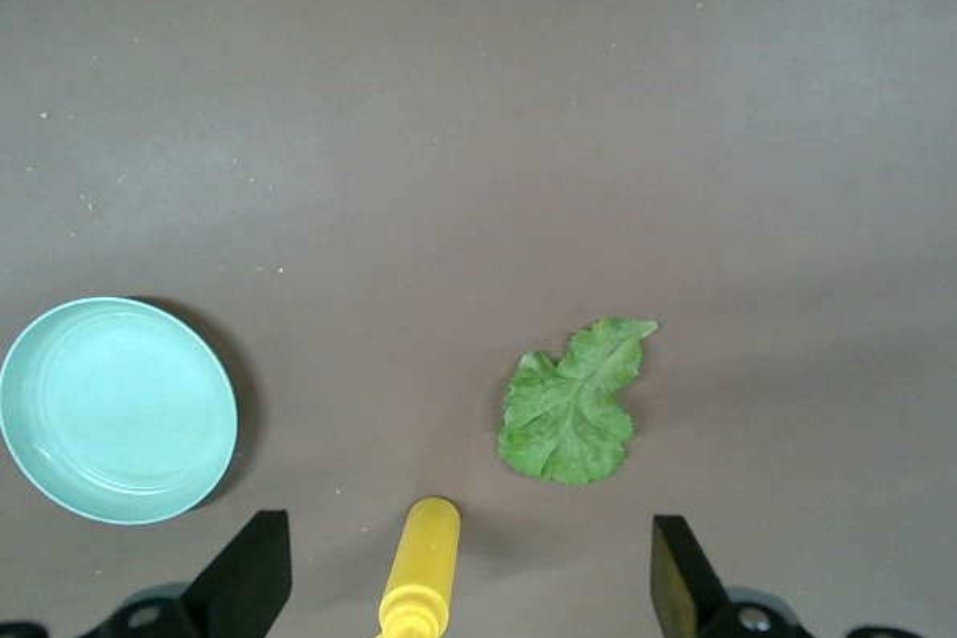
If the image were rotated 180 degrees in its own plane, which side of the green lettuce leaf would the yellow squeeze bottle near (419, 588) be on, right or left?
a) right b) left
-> a
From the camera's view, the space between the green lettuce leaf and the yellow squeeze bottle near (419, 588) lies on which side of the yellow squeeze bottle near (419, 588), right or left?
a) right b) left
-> a
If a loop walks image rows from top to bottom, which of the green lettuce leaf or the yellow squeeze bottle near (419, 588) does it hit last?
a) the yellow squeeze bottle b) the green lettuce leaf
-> a
